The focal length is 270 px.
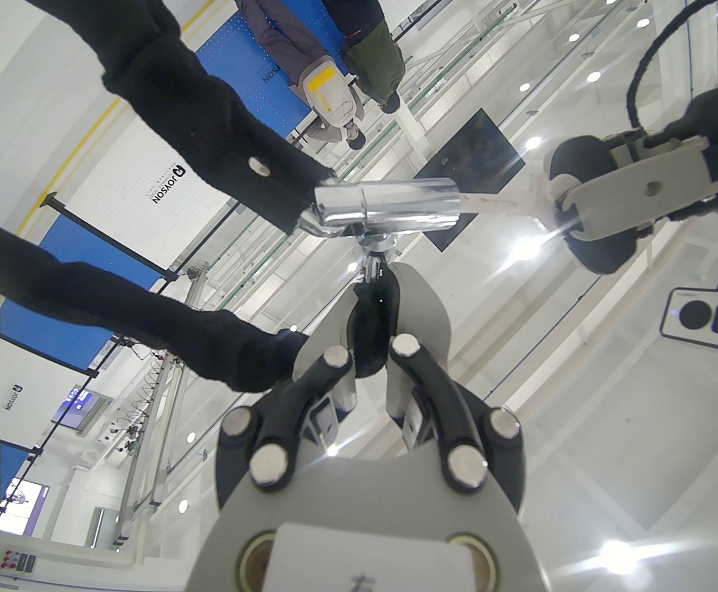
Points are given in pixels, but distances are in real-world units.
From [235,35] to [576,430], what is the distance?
4.947 m

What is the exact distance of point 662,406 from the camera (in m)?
2.477

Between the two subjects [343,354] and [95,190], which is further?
[95,190]

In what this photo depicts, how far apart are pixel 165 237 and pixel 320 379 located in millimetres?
3235

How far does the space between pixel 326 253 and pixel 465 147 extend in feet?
11.063

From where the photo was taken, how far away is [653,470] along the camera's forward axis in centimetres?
229.2

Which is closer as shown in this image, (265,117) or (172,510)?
(265,117)

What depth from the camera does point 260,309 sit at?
5.621m

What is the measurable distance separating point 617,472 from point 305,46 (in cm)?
463.9

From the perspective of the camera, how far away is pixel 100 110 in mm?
1812

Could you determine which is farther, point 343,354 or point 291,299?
point 291,299

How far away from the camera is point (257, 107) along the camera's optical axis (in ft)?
7.706

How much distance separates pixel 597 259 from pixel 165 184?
10.466 feet

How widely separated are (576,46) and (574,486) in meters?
5.868

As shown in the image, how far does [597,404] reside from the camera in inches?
109.74

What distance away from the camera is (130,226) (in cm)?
238.0

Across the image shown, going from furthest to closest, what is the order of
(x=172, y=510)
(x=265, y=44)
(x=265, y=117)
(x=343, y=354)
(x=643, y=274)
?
(x=172, y=510) → (x=643, y=274) → (x=265, y=117) → (x=265, y=44) → (x=343, y=354)

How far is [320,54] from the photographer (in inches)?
77.08

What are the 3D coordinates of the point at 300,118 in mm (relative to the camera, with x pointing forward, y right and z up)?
(2460, -688, 1495)

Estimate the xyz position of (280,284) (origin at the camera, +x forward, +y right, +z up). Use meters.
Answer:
(5.680, -1.970, -0.120)

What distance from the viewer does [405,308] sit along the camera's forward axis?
0.343 ft

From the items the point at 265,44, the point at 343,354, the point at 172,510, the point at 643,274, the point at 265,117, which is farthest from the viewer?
the point at 172,510

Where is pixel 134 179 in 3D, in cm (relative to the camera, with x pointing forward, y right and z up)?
(227.1, -219.6, 89.4)
